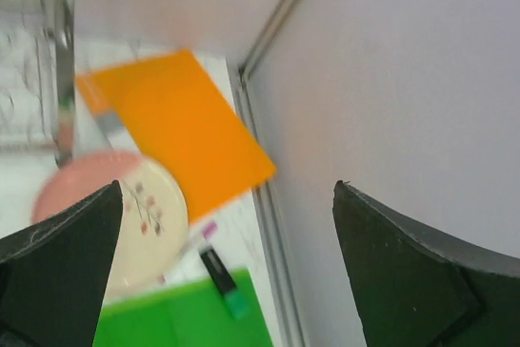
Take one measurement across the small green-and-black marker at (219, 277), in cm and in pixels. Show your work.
True size: about 11.1 cm
Edges: (201, 249), (244, 316)
Size in pixels = sqrt((244 - 201)^2 + (316 - 249)^2) = 80 px
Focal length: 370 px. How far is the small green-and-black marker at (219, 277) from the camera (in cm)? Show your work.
Depth = focal length * true size / size in pixels = 370 * 11.1 / 80 = 51.3 cm
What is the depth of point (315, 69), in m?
0.629
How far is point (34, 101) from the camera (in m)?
0.579
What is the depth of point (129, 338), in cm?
46.3
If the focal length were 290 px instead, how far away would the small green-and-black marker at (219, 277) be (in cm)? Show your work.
Depth = focal length * true size / size in pixels = 290 * 11.1 / 80 = 40.2 cm
